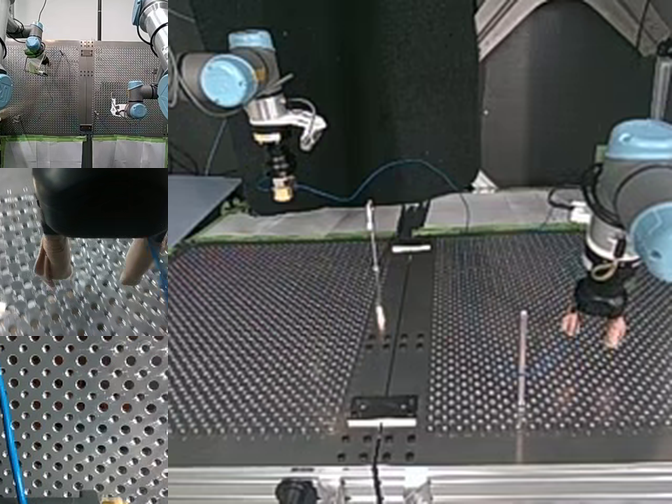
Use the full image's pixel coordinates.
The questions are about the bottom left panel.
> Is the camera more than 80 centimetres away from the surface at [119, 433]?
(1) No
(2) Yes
(1) No
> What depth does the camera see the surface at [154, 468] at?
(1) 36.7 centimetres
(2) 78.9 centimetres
(1) 36.7 centimetres
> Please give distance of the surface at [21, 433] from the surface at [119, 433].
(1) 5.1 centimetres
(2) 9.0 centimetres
(2) 9.0 centimetres
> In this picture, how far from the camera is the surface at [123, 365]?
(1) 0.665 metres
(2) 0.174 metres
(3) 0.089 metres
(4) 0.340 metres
(4) 0.340 metres
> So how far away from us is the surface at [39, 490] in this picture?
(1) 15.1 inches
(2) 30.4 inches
(1) 15.1 inches
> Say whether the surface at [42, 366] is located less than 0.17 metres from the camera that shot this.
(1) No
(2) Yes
(1) No
